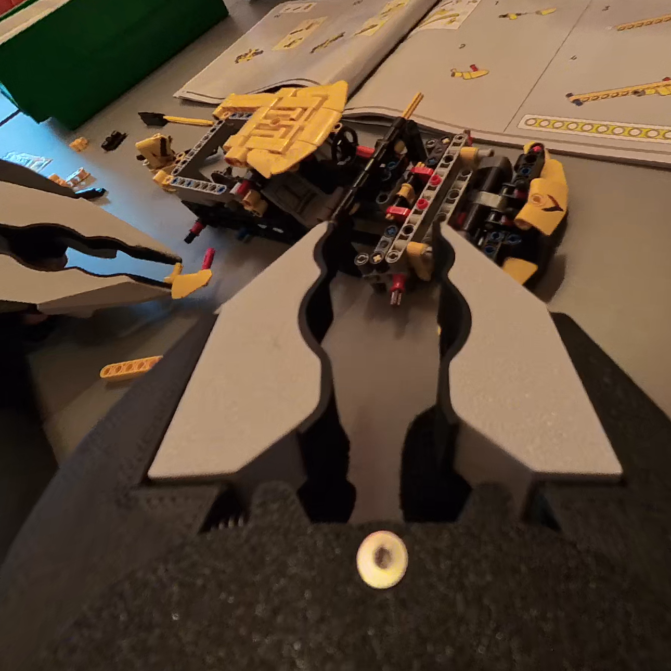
more distant: the spot at x=666, y=326 or the spot at x=456, y=298 = The spot at x=666, y=326
the spot at x=632, y=508 z-depth = 5.8 cm
camera proximity the spot at x=539, y=263 vs the spot at x=491, y=313 = The spot at x=491, y=313
the spot at x=466, y=384 camera range = 7.6 cm
the spot at x=414, y=183 observed depth = 20.9 cm
dist the spot at x=466, y=384 to the spot at x=456, y=298 = 2.7 cm
direct distance the spot at x=491, y=313–the spot at x=414, y=183 = 14.1 cm
